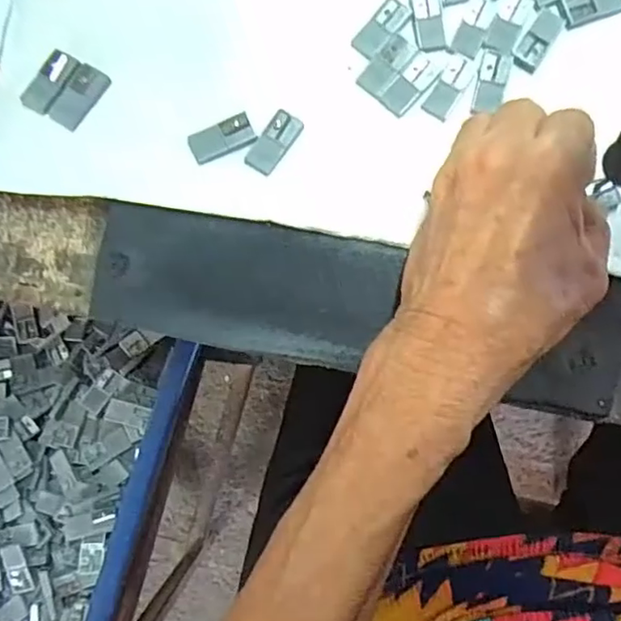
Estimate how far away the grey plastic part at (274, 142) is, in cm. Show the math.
Edge pixels: (294, 116), (253, 169)
True span ≈ 2.8 cm
Apparent span = sqrt((294 - 253)^2 + (169 - 116)^2) = 67 px
Focal length ≈ 600 px
Distance from the camera = focal length * true span / apparent span = 600 * 2.8 / 67 = 25.1 cm
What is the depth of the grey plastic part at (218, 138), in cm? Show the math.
Edge pixels: (191, 152), (251, 125)
True span ≈ 2.8 cm
Apparent span = sqrt((251 - 191)^2 + (152 - 125)^2) = 66 px
Distance from the camera = focal length * true span / apparent span = 600 * 2.8 / 66 = 25.5 cm
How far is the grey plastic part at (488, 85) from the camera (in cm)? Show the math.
Edge pixels: (495, 52), (480, 112)
True span ≈ 2.7 cm
Apparent span = sqrt((495 - 480)^2 + (112 - 52)^2) = 62 px
Distance from the camera = focal length * true span / apparent span = 600 * 2.7 / 62 = 26.1 cm
